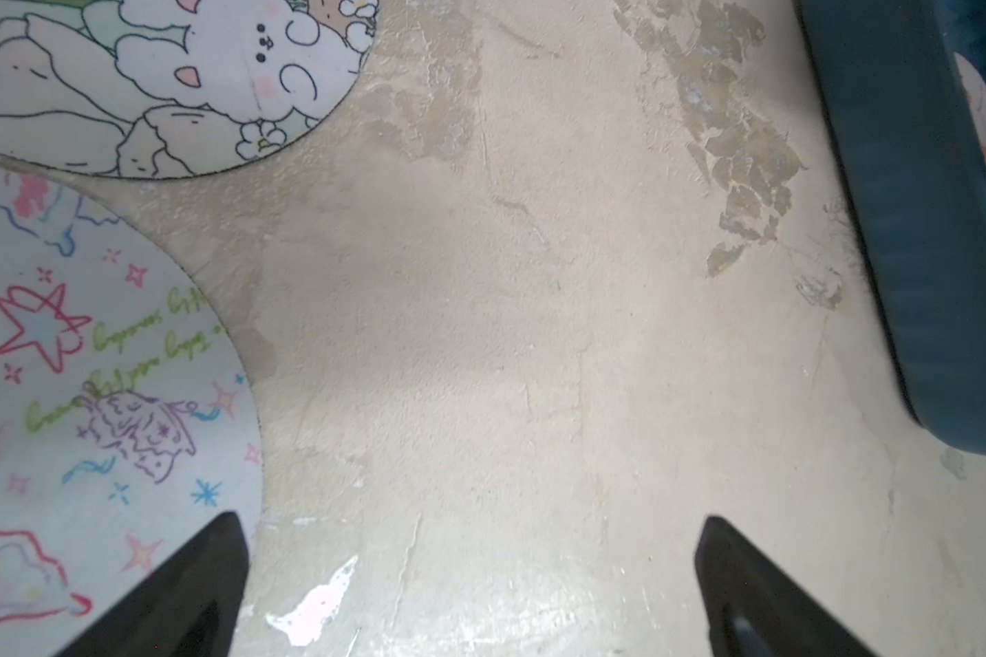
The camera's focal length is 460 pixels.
(1) How far forward is the white coaster seen at (52,438), measured from the fingertips along where the gripper points? Reply in plain English.
Solution: I'd say 3.7 cm.
(2) How far do I shift left or right to line up with the white coaster seen at (52,438)? Reply in plain English.
Solution: About 12.4 cm to the left, I think.
